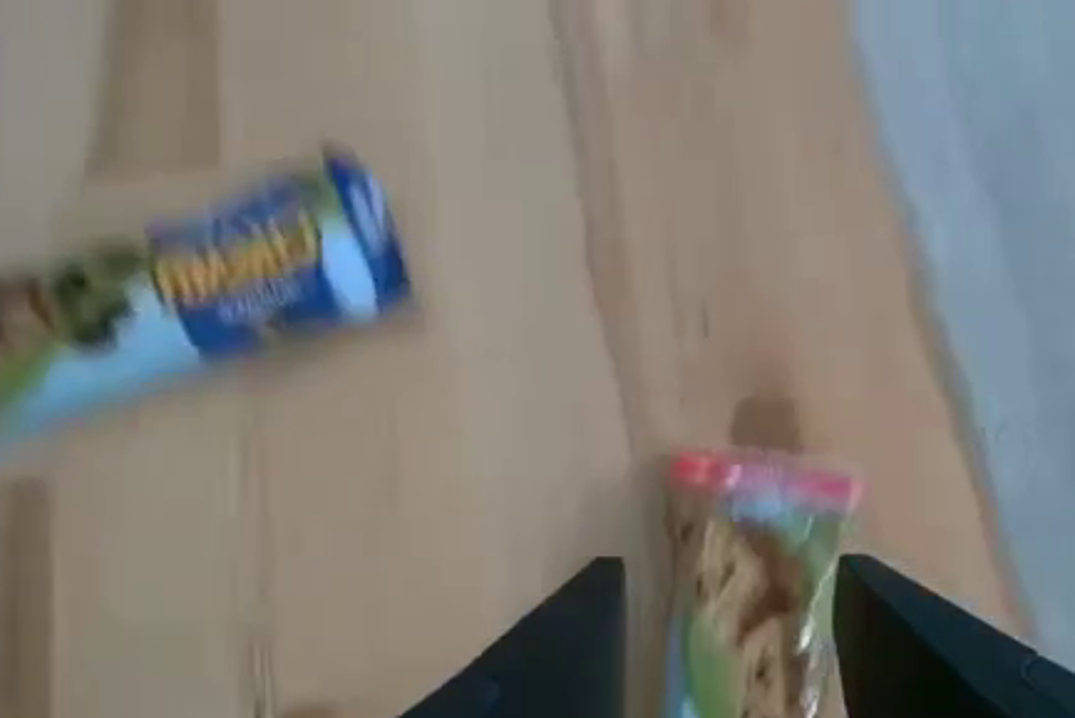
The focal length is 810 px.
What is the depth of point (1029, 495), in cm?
19.3
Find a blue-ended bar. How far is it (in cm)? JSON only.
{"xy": [147, 296], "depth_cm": 17.1}
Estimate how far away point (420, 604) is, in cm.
17.5
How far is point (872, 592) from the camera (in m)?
0.089
